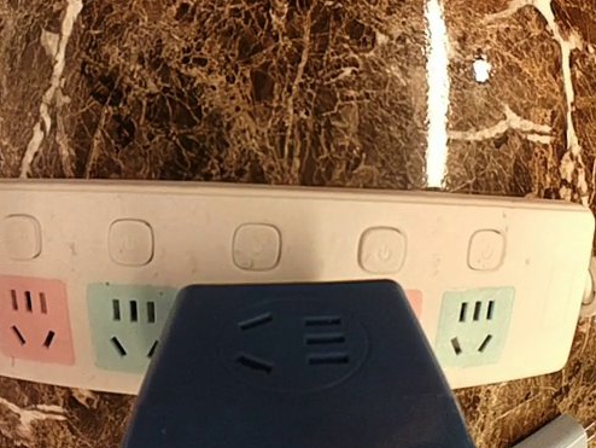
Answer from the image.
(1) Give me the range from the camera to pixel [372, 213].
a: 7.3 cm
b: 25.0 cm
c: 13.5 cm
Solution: c: 13.5 cm
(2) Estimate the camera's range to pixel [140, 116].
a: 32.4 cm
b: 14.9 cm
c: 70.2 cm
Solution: b: 14.9 cm
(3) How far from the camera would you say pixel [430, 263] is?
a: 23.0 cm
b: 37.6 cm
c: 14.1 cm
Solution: c: 14.1 cm
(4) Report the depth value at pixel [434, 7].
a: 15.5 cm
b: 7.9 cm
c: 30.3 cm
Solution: a: 15.5 cm
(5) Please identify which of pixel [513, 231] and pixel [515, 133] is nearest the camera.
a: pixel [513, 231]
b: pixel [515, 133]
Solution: a: pixel [513, 231]
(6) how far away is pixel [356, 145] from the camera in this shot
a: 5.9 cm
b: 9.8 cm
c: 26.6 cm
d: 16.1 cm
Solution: d: 16.1 cm
